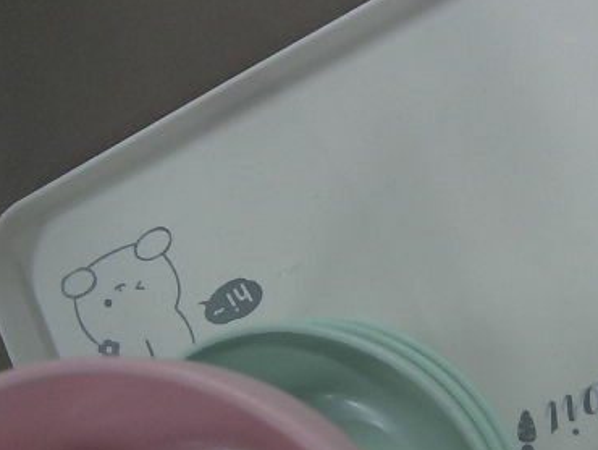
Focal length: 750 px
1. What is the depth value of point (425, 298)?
290 mm
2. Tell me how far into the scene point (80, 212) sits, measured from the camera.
348 mm
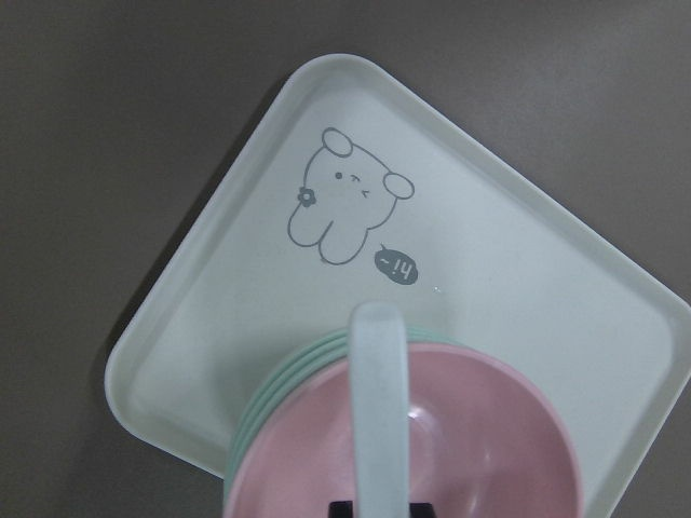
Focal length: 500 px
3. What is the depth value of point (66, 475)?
249 mm
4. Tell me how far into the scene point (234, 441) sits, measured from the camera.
237 mm
